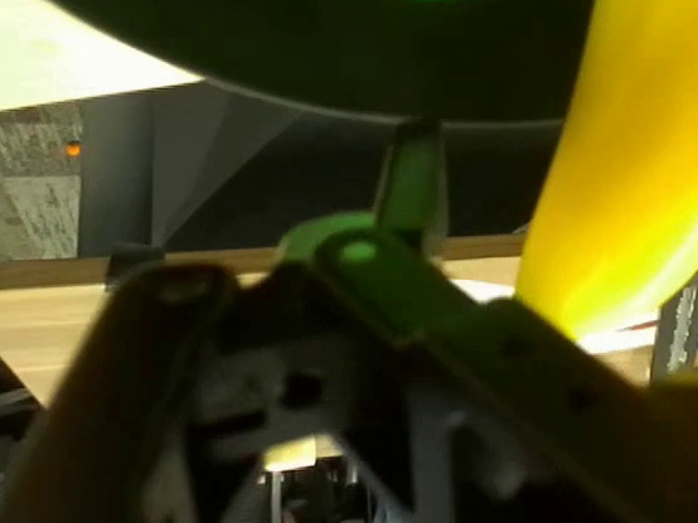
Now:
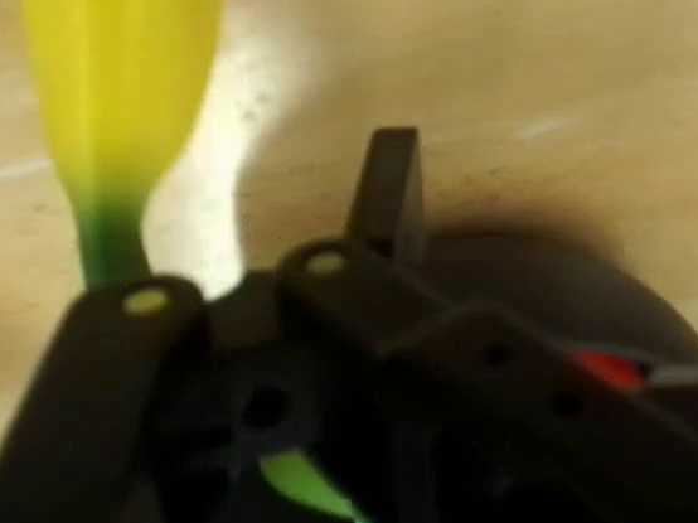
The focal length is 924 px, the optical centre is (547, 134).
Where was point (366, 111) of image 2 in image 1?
out of view
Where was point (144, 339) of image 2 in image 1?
on the gripper
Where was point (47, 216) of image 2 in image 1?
out of view
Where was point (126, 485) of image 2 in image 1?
on the gripper
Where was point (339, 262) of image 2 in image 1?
on the gripper
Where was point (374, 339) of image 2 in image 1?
on the gripper
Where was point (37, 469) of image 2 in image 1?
on the gripper
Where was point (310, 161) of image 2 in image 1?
out of view
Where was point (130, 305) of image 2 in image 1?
on the gripper
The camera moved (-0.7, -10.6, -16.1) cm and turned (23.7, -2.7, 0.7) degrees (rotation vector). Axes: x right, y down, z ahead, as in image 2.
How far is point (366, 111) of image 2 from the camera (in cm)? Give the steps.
Match in image 1: out of view, so can't triangulate
Depth by eye ≈ 25.0 cm
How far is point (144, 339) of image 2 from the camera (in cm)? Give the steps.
Match in image 1: it moves with the camera, so can't triangulate
Depth by eye ≈ 9.7 cm
